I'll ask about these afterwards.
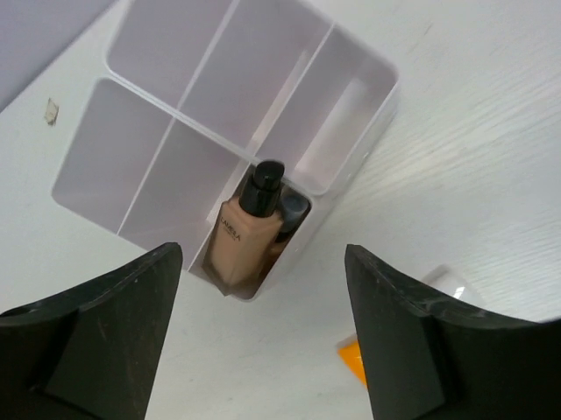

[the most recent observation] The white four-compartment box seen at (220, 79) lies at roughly 0.226 metres from the camera.
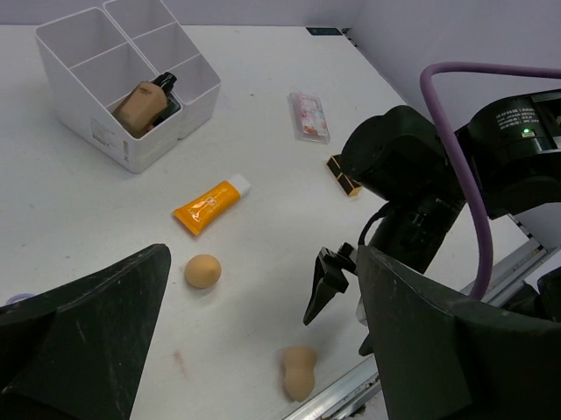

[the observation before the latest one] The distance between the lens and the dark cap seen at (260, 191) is 0.207 metres.
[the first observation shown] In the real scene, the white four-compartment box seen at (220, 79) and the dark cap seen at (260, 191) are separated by 0.082 metres, point to point.
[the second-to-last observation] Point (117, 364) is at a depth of 0.093 metres.
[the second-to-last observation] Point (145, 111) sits 0.244 metres from the camera.
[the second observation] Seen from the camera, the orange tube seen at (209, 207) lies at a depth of 0.463 metres.
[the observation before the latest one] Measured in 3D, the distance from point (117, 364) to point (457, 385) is 0.083 metres.
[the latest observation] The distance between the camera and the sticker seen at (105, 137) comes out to 0.443 metres.
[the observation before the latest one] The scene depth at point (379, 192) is 0.283 metres.
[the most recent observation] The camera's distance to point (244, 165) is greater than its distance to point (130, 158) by 0.097 metres.
